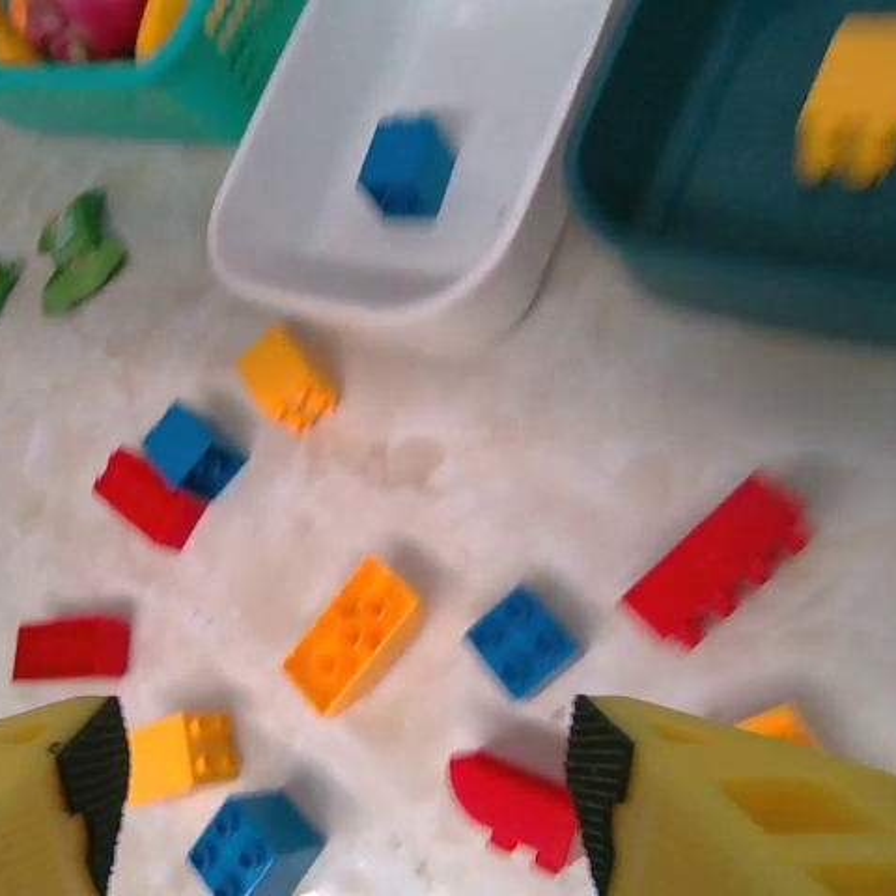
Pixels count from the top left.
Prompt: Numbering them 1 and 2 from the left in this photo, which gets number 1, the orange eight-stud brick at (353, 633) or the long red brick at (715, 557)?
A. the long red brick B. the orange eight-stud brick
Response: B.

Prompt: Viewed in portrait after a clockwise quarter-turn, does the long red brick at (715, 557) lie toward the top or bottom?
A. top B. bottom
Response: B.

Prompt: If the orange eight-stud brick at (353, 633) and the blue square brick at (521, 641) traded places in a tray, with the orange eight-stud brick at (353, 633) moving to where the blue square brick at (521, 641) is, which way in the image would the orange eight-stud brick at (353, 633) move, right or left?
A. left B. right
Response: B.

